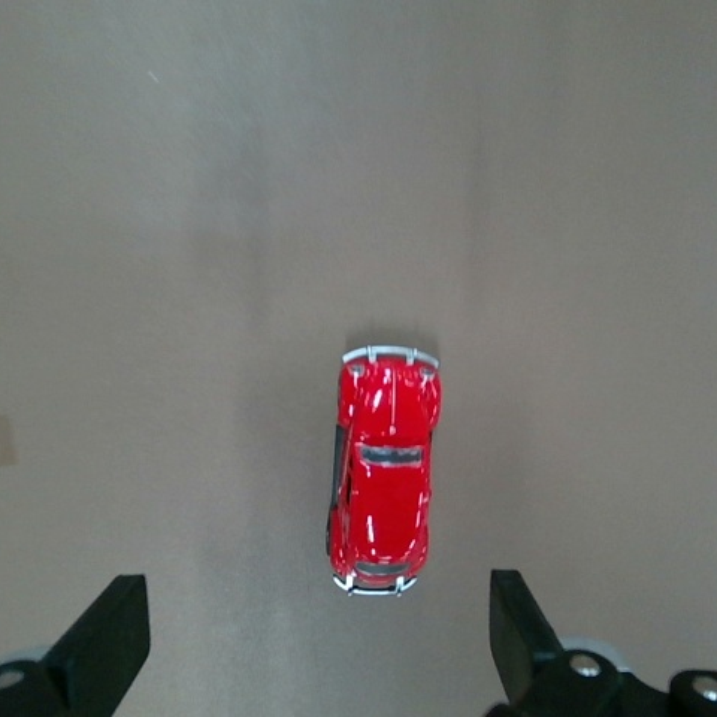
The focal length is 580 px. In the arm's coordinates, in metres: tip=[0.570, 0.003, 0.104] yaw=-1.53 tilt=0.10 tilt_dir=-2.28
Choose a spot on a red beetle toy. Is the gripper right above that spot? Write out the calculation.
Red beetle toy: at (384, 471)
Spot straight below the gripper: (320, 465)
Error right in the image ≈ 0.025 m
Error up in the image ≈ 0.010 m
Image right, in the arm's axes = (cos(yaw), sin(yaw)) = (cos(-1.53), sin(-1.53)) = (0.041, -0.999)
Image up, in the arm's axes = (-sin(yaw), cos(yaw)) = (0.999, 0.041)
Move = error right × image right + error up × image up = 0.025 × (0.041, -0.999) + 0.010 × (0.999, 0.041) = (0.011, -0.025) m
Target = tip + move = (0.570, 0.003) + (0.011, -0.025) = (0.581, -0.022) m
Length of the move = √(0.011² + (-0.025)²) = 0.027 m
Lined up (within 0.02 m)? 0.027 ≥ 0.02, so no
